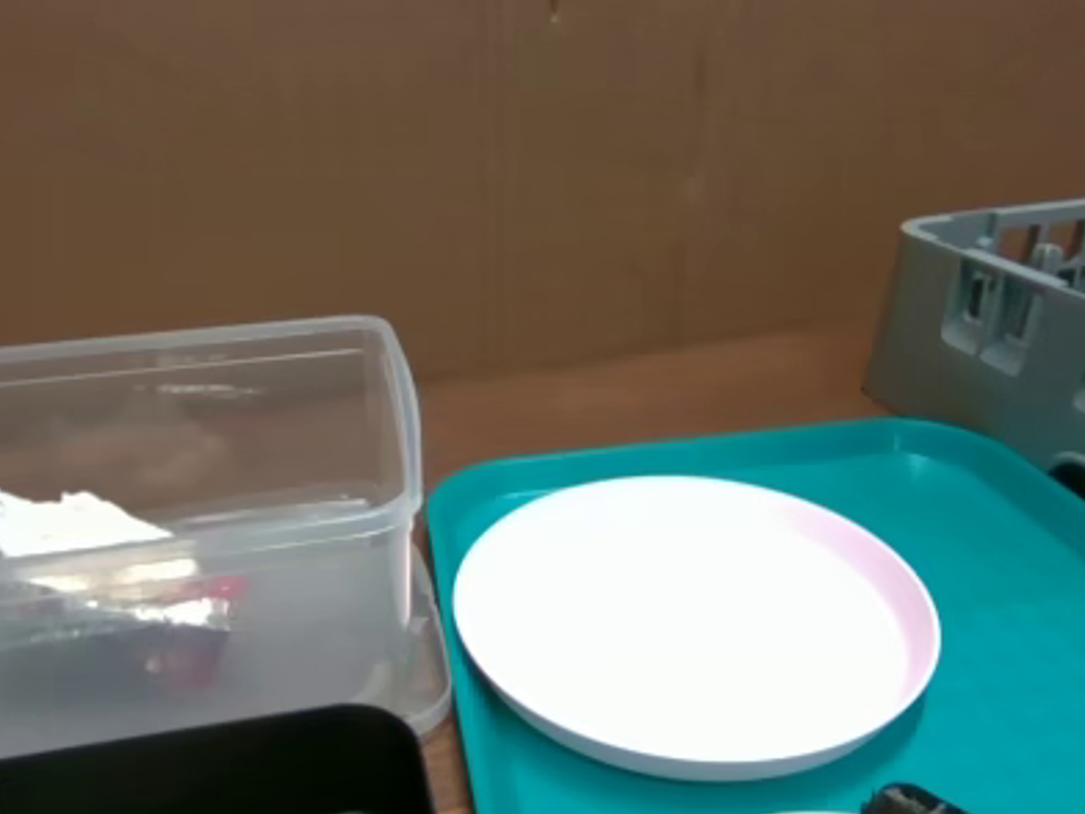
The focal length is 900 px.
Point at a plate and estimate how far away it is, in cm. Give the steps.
Position in the image: (696, 624)
Edges: (458, 628), (936, 628)
Size in pixels = 936 - 458 = 478 px
True size: about 18.1 cm
Depth = focal length * true size / size in pixels = 900 * 18.1 / 478 = 34.1 cm
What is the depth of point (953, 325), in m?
0.495
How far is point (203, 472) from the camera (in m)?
0.458
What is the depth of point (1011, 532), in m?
0.419
